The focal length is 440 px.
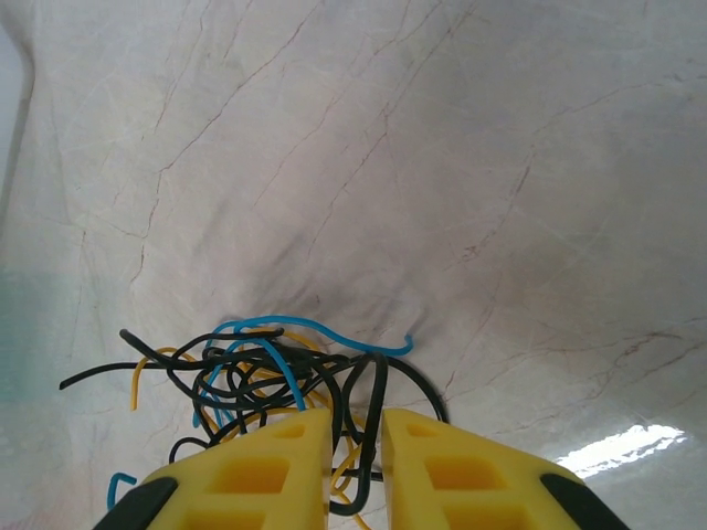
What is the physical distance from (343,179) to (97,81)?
139 mm

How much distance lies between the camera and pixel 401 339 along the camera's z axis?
0.423 feet

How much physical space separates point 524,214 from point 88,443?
0.314 m

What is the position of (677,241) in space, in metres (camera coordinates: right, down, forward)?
(0.066, -0.005, 0.086)

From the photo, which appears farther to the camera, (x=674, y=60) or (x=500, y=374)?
(x=500, y=374)

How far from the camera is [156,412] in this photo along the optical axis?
0.740 ft

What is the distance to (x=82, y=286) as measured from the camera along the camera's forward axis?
24.4 cm

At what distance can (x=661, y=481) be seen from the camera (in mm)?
97

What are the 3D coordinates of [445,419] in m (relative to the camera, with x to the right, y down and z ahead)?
(0.028, 0.044, 0.125)

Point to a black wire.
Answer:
(377, 409)

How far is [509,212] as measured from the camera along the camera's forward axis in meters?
0.104

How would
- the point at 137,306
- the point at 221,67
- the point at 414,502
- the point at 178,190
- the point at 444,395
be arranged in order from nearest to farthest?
the point at 414,502, the point at 444,395, the point at 221,67, the point at 178,190, the point at 137,306

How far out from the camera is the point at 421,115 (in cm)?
11.1

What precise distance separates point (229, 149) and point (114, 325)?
0.445ft

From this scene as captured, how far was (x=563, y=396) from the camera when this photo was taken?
0.346ft

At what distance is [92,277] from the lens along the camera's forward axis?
0.771ft

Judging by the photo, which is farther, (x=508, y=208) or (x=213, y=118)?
(x=213, y=118)

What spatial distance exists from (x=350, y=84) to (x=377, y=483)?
0.128 metres
